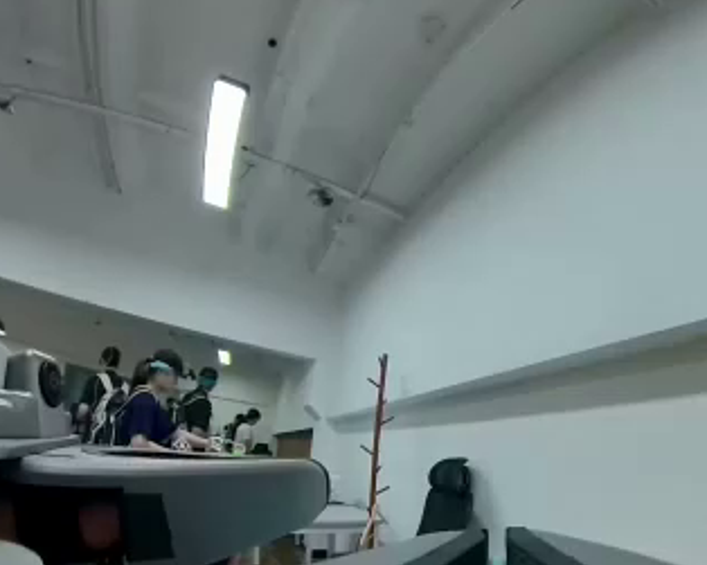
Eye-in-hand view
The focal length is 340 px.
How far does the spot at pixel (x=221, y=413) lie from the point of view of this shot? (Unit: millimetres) 7136 mm
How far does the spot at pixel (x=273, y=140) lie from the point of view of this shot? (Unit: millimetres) 2877 mm
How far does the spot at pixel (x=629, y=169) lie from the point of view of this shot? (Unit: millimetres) 906 mm
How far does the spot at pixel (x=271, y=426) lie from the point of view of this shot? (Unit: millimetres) 7361 mm
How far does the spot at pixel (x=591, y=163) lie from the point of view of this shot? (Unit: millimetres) 1102 mm
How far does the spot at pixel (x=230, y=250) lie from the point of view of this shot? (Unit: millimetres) 4227 mm
